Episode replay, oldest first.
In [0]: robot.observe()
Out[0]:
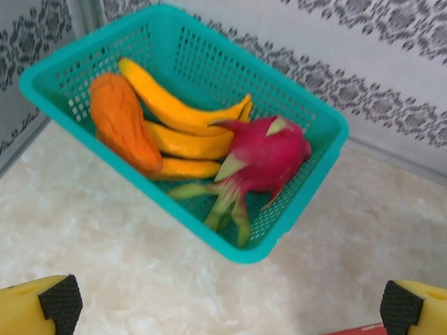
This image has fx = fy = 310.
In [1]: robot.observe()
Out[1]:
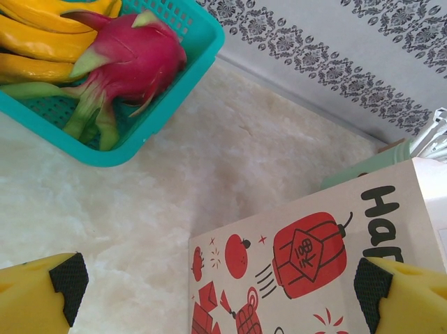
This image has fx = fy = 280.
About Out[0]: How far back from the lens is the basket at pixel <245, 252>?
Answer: Seen from the camera, the basket at pixel <245, 252> lies at a depth of 0.301 m.
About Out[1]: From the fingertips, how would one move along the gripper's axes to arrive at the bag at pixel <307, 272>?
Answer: Along the gripper's own axes, the bag at pixel <307, 272> is offset from the fingertips by 0.053 m to the right, 0.058 m down and 0.054 m forward.
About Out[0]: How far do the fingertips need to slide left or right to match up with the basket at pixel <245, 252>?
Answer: Measured sideways from the fingers, the position of the basket at pixel <245, 252> is 0.015 m to the right.
